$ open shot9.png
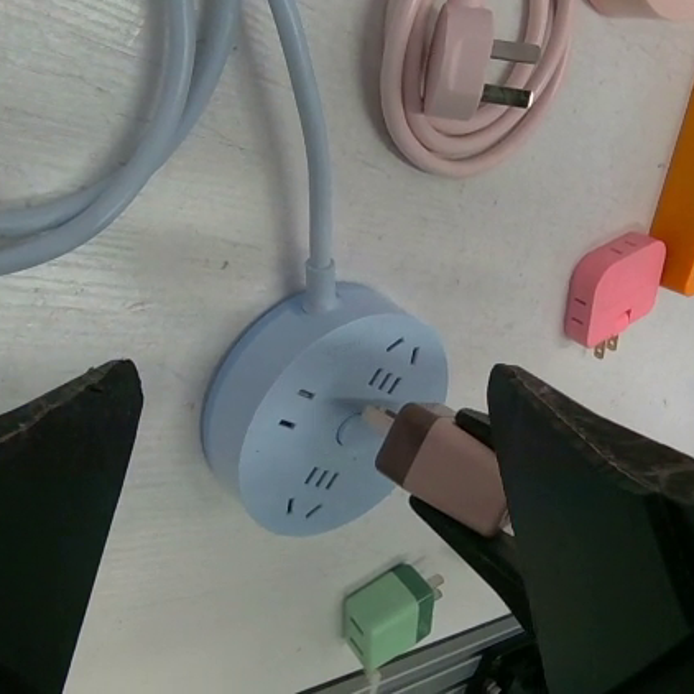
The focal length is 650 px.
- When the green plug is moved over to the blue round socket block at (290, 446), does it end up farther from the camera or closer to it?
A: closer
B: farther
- A
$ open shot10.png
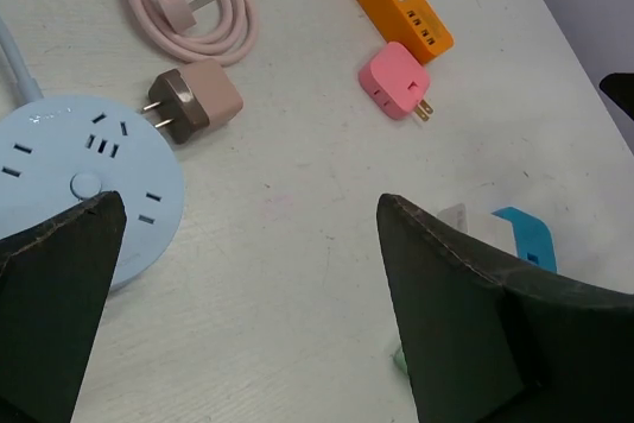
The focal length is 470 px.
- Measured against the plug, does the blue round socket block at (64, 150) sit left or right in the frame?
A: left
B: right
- A
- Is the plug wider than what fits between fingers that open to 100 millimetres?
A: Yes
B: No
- B
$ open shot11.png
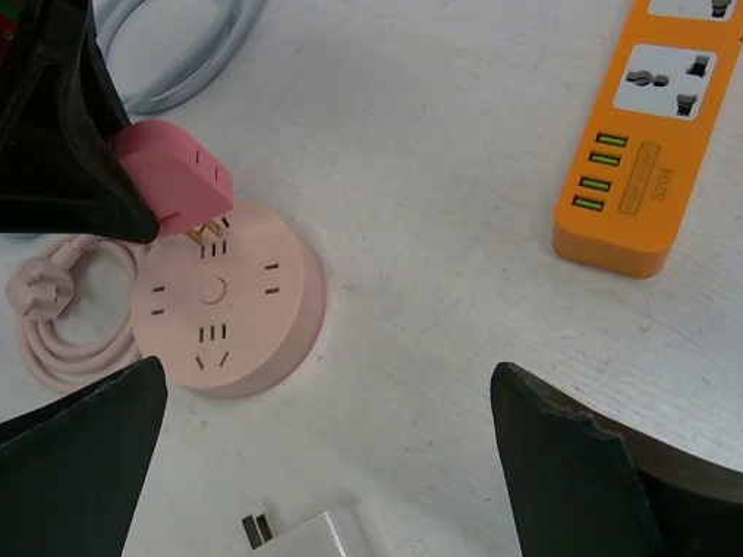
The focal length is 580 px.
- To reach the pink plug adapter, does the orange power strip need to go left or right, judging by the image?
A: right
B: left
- B
